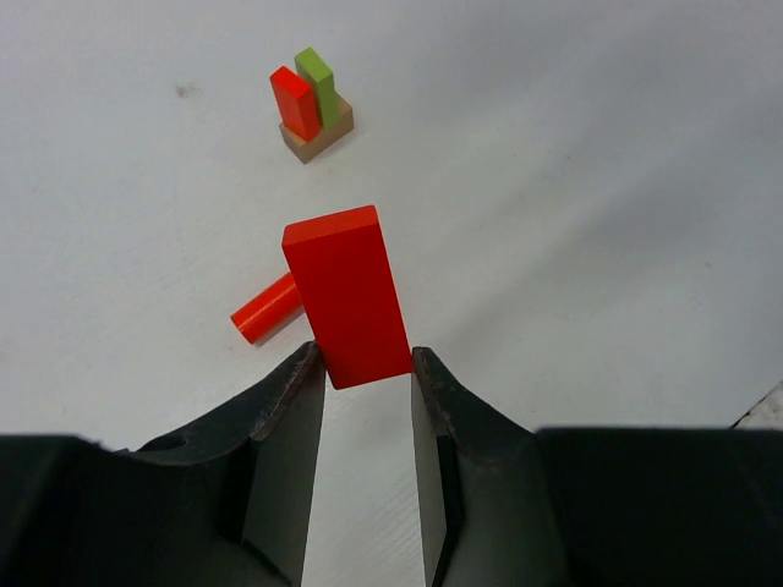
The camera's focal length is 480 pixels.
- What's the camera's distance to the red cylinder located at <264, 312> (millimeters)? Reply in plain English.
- Looking through the camera, the red cylinder located at <264, 312> is about 309 mm away.
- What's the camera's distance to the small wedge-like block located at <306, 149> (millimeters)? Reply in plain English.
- Looking through the camera, the small wedge-like block located at <306, 149> is about 347 mm away.
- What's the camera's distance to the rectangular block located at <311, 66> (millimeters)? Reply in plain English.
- Looking through the camera, the rectangular block located at <311, 66> is about 296 mm away.
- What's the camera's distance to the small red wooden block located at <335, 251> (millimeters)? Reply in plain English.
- Looking through the camera, the small red wooden block located at <335, 251> is about 119 mm away.
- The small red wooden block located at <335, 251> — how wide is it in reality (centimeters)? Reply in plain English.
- Measured across, the small red wooden block located at <335, 251> comes to 2.4 cm.
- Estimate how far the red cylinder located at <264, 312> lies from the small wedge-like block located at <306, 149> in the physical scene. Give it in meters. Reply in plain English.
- Going straight from the small wedge-like block located at <306, 149> to the red cylinder located at <264, 312> covers 0.125 m.
